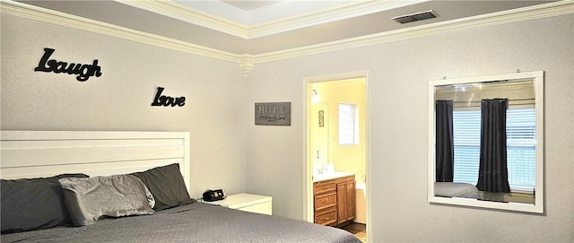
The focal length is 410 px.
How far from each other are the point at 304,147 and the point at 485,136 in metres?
1.78

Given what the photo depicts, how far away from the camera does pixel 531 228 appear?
120 inches

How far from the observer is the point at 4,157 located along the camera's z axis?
9.28ft

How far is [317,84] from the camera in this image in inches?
217

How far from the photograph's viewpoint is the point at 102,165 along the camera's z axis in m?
3.36

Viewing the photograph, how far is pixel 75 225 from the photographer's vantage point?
269cm

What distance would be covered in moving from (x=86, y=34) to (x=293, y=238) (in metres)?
2.34

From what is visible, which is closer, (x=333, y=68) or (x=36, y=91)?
(x=36, y=91)

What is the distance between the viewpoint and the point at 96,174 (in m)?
3.32

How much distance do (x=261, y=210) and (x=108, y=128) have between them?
1738mm

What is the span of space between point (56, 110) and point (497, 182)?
3420 mm

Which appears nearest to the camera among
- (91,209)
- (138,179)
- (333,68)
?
(91,209)

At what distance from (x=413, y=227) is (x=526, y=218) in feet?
2.92

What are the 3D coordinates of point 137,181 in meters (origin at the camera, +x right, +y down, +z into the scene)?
(-1.16, 0.47, 3.22)

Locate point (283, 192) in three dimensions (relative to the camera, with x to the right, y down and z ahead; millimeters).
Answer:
(-34, 777, 4547)

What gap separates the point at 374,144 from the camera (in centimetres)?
383

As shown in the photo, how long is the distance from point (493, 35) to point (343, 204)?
2879 millimetres

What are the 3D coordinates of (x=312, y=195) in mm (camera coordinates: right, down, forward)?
(275, 791, 4457)

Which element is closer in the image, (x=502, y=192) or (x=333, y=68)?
(x=502, y=192)

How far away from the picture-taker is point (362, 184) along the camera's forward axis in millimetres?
5824

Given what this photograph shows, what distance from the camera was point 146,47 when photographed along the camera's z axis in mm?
3795

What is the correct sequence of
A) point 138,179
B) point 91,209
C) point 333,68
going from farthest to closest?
point 333,68, point 138,179, point 91,209

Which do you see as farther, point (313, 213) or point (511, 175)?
point (313, 213)
